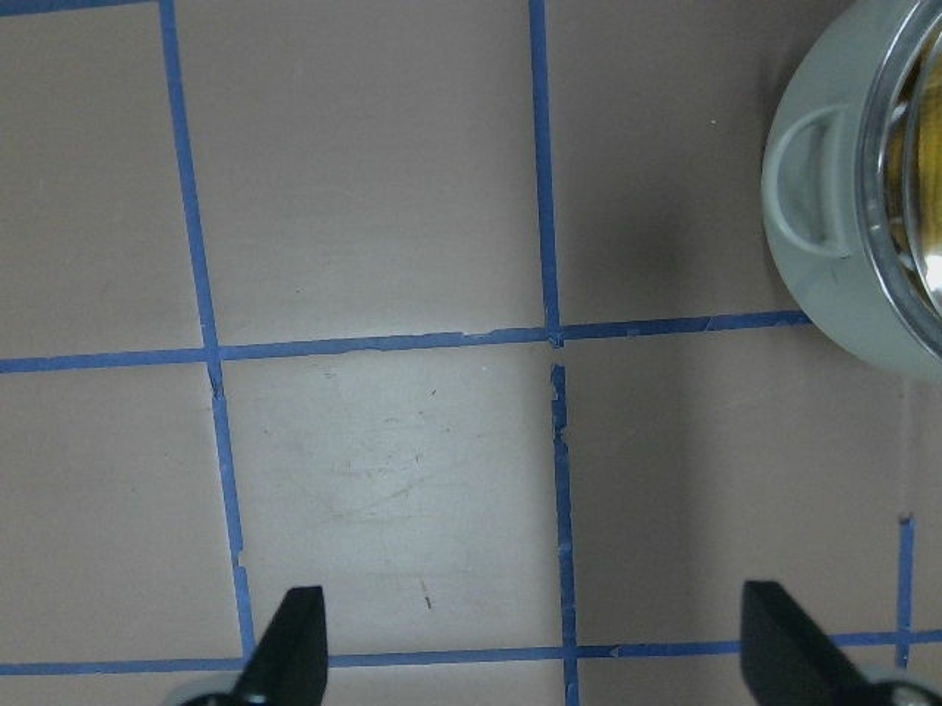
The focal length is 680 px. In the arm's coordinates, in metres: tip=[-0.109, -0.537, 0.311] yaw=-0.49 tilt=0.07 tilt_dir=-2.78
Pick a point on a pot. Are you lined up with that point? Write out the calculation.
Pot: at (813, 184)
Spot straight below the gripper: (513, 367)
Error right in the image ≈ 0.156 m
Error up in the image ≈ 0.114 m
Image right, in the arm's axes = (cos(yaw), sin(yaw)) = (cos(-0.49), sin(-0.49)) = (0.882, -0.471)
Image up, in the arm's axes = (-sin(yaw), cos(yaw)) = (0.471, 0.882)
Move = error right × image right + error up × image up = 0.156 × (0.882, -0.471) + 0.114 × (0.471, 0.882) = (0.191, 0.027) m
Goal = tip + move = (-0.109, -0.537) + (0.191, 0.027) = (0.082, -0.510) m
Length of the move = √(0.191² + 0.027²) = 0.193 m
Lined up (within 0.02 m)? 0.193 ≥ 0.02, so no
